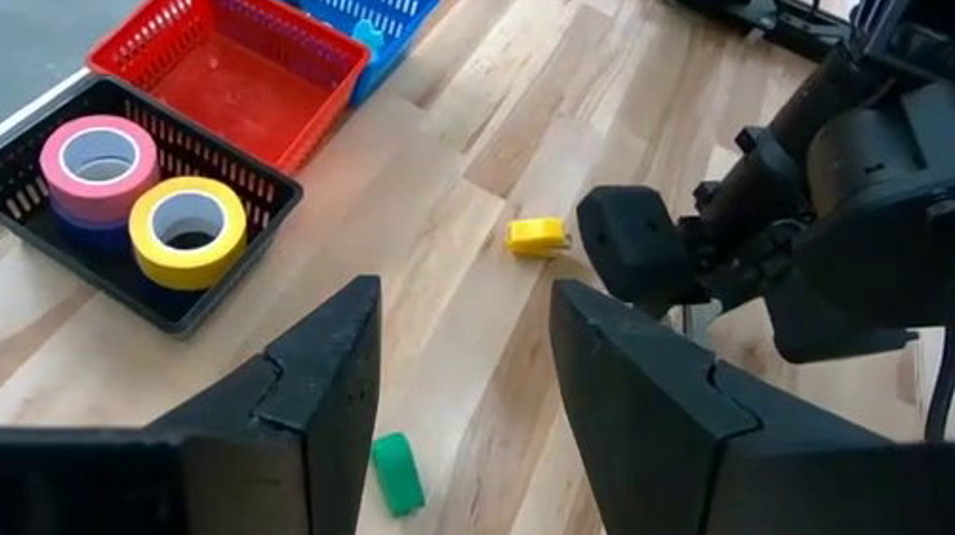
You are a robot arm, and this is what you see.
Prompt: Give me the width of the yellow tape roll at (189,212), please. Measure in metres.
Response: I'd put it at 0.059 m.

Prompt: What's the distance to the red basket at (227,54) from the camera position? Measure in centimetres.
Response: 47.4 cm or so.

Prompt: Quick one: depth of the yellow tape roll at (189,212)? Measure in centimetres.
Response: Around 35.0 cm.

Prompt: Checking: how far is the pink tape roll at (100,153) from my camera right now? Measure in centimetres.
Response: Approximately 36.6 cm.

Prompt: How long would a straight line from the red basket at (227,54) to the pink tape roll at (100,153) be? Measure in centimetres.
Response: The distance is about 14.6 cm.

